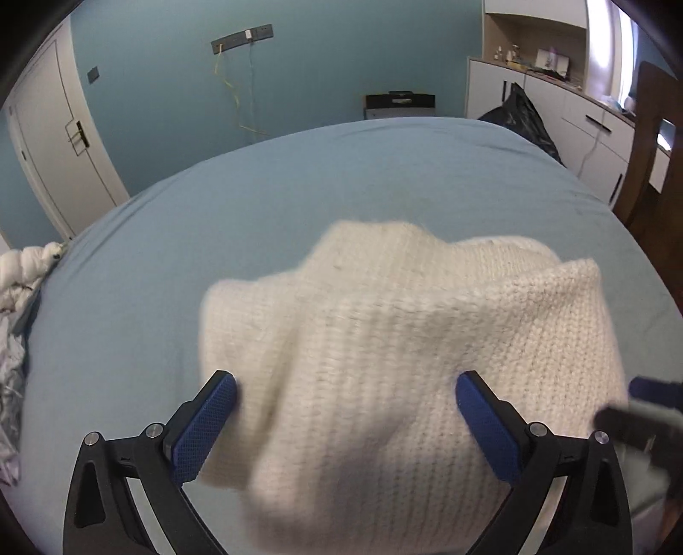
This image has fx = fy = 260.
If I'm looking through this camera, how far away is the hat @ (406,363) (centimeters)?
Maybe 10.3 centimeters.
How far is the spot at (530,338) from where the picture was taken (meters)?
0.103 meters, roughly.
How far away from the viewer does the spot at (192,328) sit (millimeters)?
Maybe 272 millimeters.
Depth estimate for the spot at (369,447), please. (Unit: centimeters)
Looks like 9.3 centimeters.
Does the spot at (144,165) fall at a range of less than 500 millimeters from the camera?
No
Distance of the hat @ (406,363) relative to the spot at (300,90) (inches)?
That's roughly 62.6 inches.
